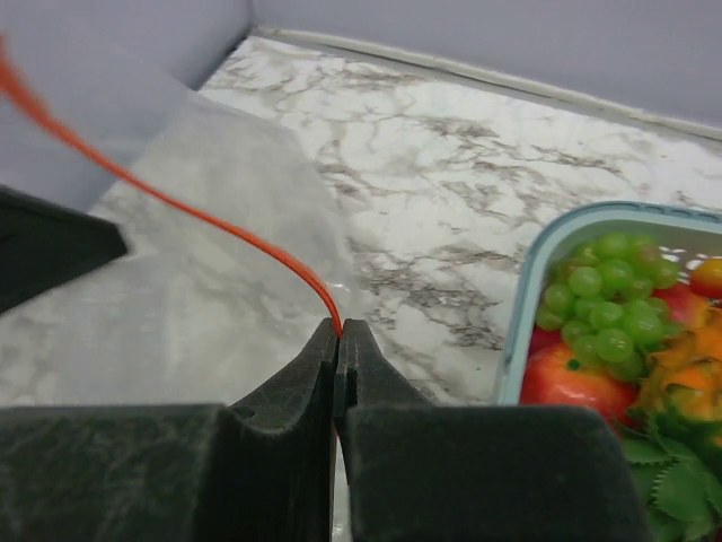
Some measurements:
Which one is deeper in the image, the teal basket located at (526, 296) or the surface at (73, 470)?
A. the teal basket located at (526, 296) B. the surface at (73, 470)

A. the teal basket located at (526, 296)

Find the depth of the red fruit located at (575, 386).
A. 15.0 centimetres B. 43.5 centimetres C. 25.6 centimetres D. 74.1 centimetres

C. 25.6 centimetres

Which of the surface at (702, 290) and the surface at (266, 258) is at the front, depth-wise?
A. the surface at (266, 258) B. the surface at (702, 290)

B. the surface at (702, 290)

